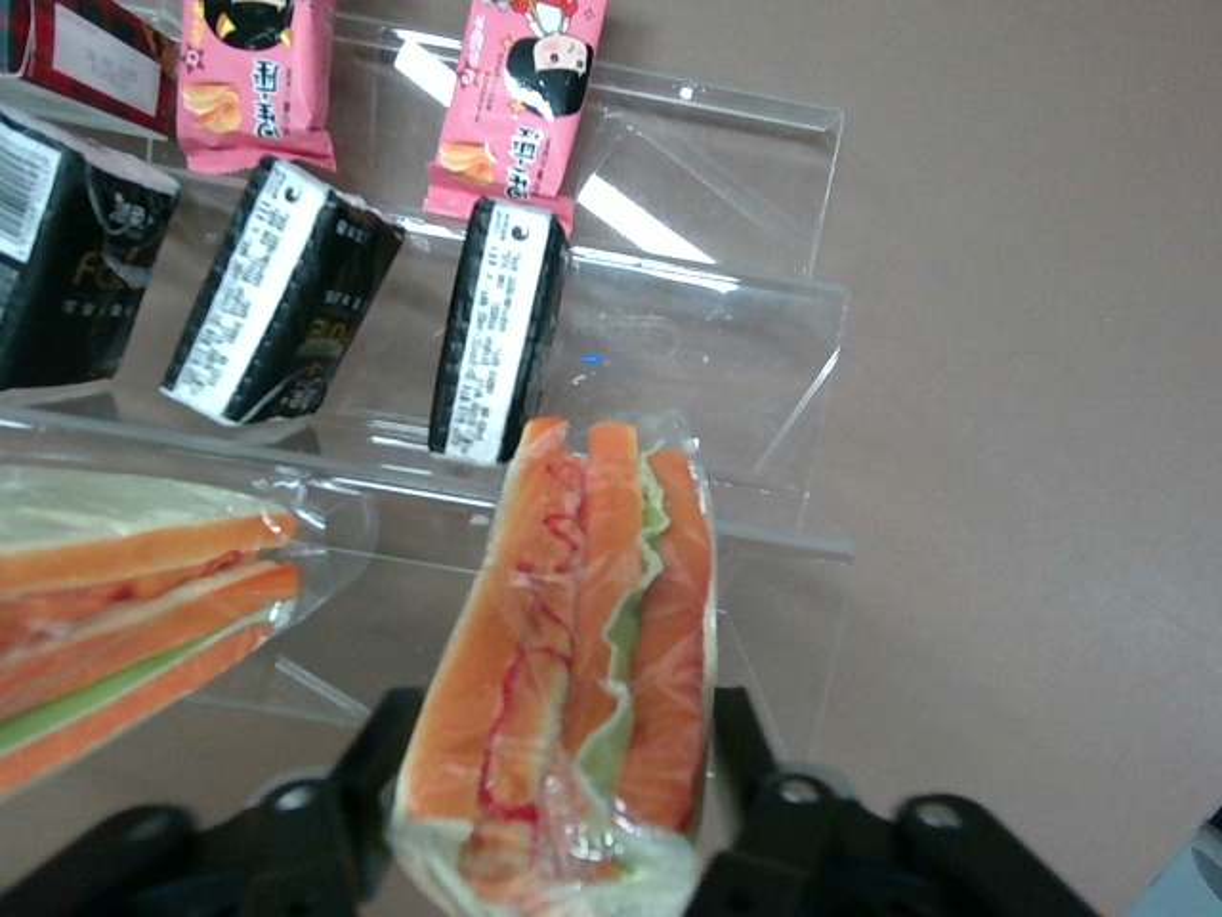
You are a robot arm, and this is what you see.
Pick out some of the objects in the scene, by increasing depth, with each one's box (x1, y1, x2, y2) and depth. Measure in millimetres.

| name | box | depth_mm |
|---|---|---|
| black snack package | [162, 157, 405, 424] | 202 |
| black snack package | [430, 199, 569, 464] | 204 |
| black snack package | [0, 107, 179, 390] | 206 |
| red plaid box | [0, 0, 178, 138] | 250 |
| pink snack package | [178, 0, 336, 172] | 267 |
| pink snack package | [424, 0, 607, 231] | 271 |
| clear acrylic display stand | [0, 0, 852, 885] | 345 |

